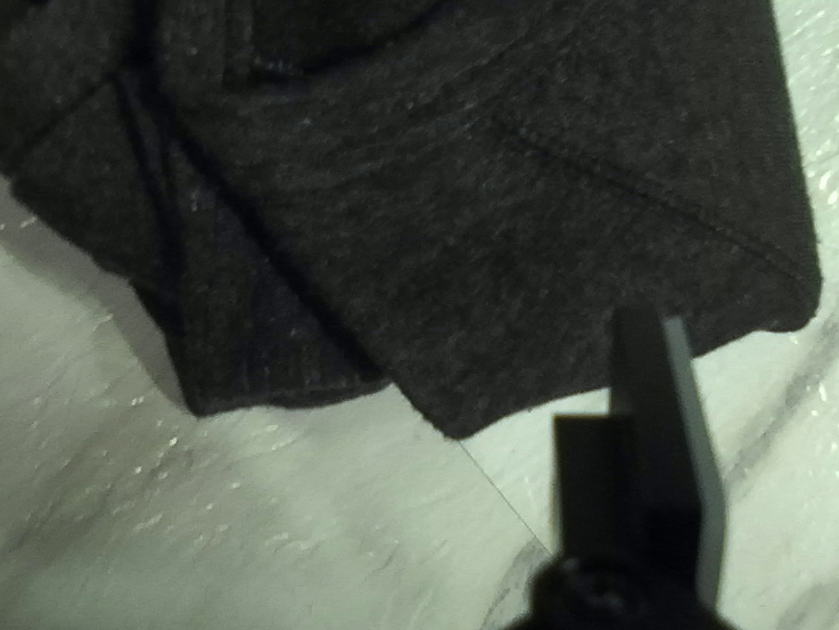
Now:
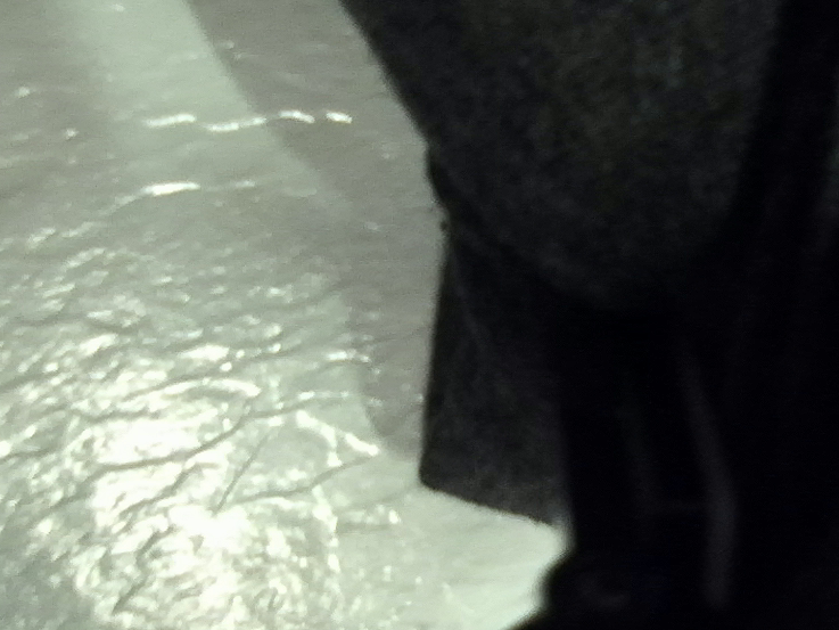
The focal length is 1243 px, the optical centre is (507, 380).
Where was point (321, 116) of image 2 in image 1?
hidden
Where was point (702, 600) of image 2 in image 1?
on the gripper
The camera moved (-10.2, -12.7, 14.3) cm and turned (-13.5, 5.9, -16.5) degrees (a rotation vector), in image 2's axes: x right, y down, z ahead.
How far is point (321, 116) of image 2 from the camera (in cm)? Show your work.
Same point in image 1: hidden, so can't triangulate
Depth ≈ 16.2 cm
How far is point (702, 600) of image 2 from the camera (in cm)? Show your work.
Same point in image 1: it moves with the camera, so can't triangulate
Depth ≈ 10.9 cm
